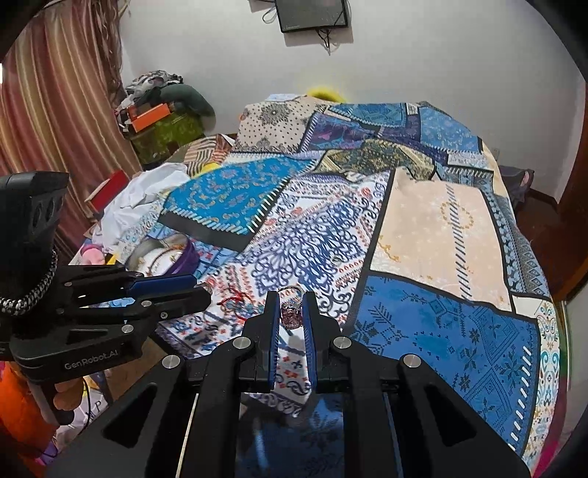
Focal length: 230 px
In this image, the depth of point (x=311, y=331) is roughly 87 millimeters.
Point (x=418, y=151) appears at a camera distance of 416 millimeters.
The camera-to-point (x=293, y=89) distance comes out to 1246 millimeters.
